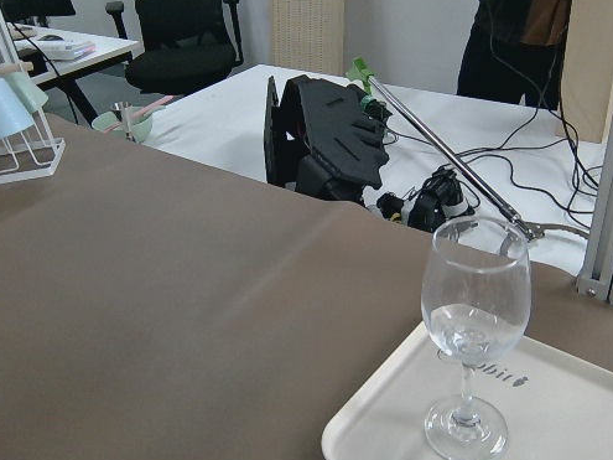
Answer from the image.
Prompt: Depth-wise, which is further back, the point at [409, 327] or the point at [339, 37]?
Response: The point at [339, 37].

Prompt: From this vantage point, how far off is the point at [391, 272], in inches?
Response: 26.6 inches.

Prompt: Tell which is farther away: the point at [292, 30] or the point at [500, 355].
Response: The point at [292, 30].

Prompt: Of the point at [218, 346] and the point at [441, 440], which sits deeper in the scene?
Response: The point at [218, 346].

